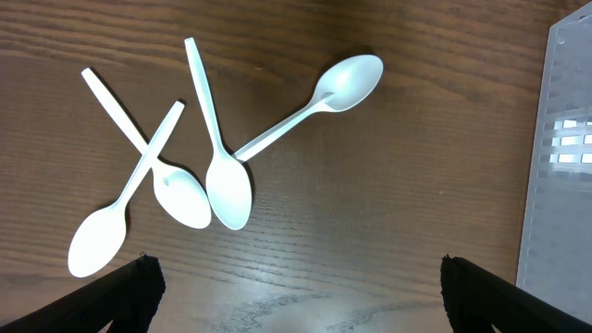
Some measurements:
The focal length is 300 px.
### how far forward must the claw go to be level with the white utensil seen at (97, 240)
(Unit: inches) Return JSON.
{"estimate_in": 5.1}

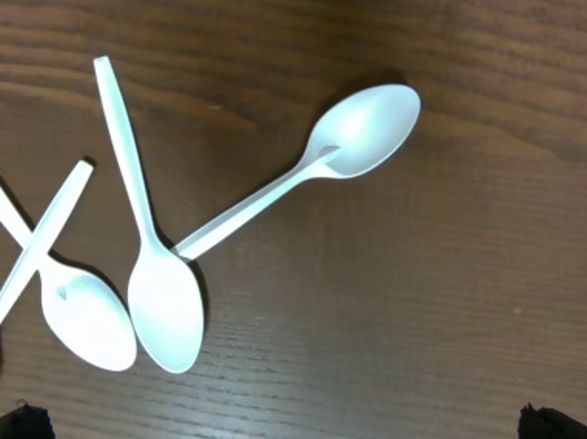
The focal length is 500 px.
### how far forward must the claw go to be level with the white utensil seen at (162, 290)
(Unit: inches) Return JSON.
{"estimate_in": 6.1}

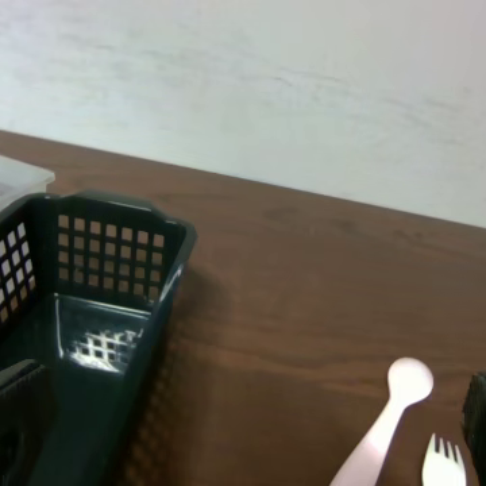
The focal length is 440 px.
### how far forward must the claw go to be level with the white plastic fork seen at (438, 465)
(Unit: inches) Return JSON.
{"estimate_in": 4.8}

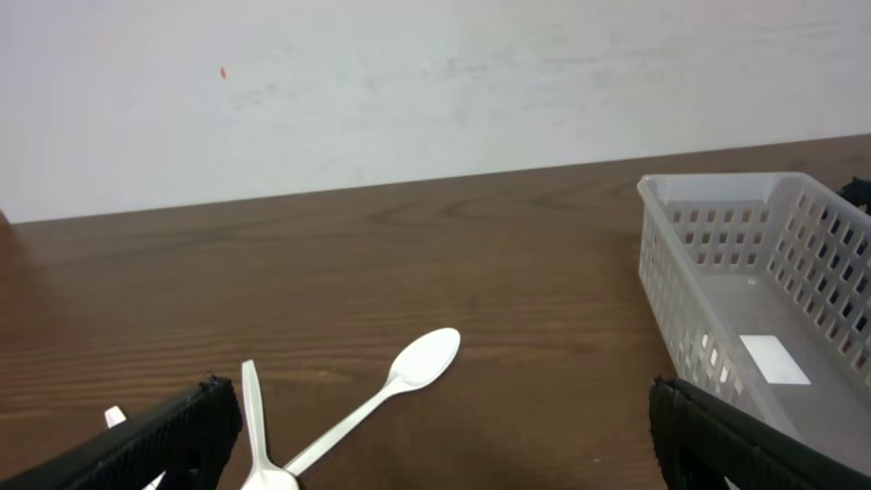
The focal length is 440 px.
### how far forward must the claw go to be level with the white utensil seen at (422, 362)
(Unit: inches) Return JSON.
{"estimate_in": 6.9}

